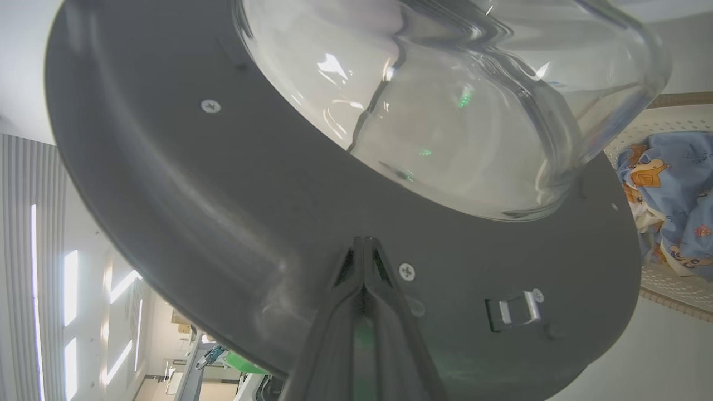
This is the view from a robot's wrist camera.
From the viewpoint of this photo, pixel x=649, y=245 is 37.9 centimeters away.
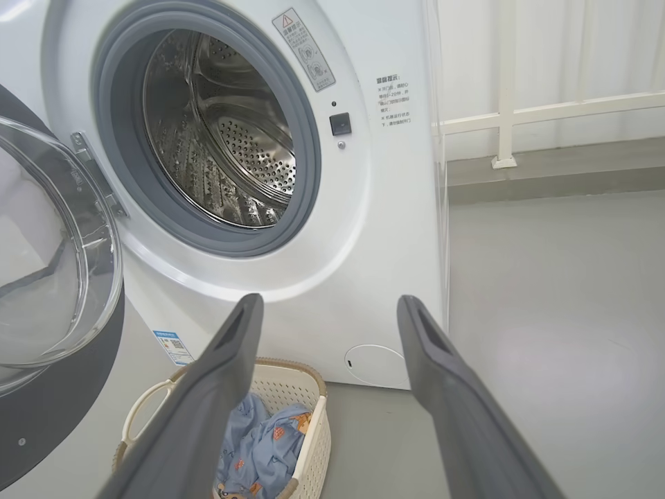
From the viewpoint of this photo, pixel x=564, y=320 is 64.8 centimeters away.
